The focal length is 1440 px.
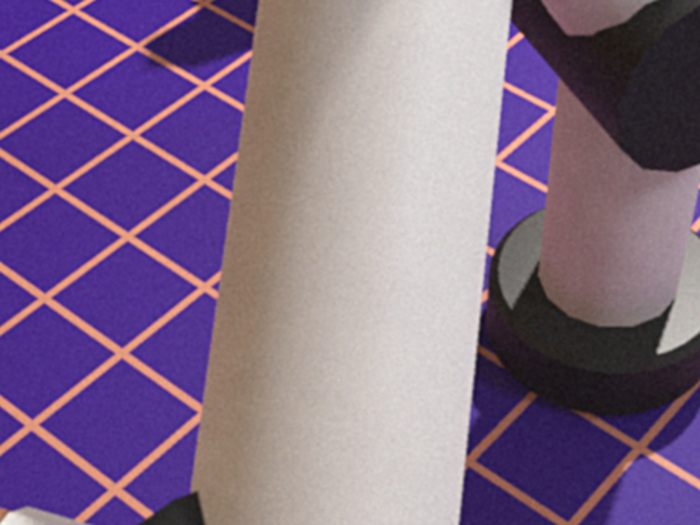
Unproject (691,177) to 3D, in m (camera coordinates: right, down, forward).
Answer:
(0.127, -0.032, 0.529)

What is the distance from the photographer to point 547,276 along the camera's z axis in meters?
0.58

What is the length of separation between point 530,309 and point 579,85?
0.415 ft

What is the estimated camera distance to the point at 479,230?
317 millimetres

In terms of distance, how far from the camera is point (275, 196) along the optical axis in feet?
1.00

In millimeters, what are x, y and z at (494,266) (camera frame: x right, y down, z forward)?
(61, 2, 604)

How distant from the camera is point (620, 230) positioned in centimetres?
53.7

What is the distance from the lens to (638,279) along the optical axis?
1.826ft

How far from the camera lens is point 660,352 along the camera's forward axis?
1.860 feet

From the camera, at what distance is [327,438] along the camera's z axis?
288mm

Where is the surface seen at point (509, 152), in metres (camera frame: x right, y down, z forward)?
(0.078, -0.054, 0.702)

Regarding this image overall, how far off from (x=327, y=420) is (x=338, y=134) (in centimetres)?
6.0

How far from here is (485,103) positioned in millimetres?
318

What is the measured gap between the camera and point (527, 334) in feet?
1.90
